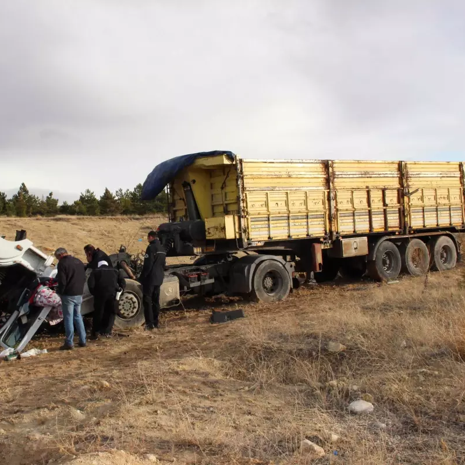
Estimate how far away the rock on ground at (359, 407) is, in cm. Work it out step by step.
Endpoints: (347, 407), (373, 406)
True span ≈ 22.8 cm
Span in the image = √((373 − 347)² + (407 − 406)²) = 26 px
Focal length ≈ 500 px
Distance = focal length × true span ÷ span in the image = 500 × 22.8 ÷ 26 = 438.5 cm
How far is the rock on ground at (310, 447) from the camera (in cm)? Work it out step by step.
Endpoints: (299, 446), (325, 452)
True span ≈ 18.2 cm
Span in the image = √((325 − 299)² + (452 − 446)²) = 27 px
Distance = focal length × true span ÷ span in the image = 500 × 18.2 ÷ 27 = 337.0 cm
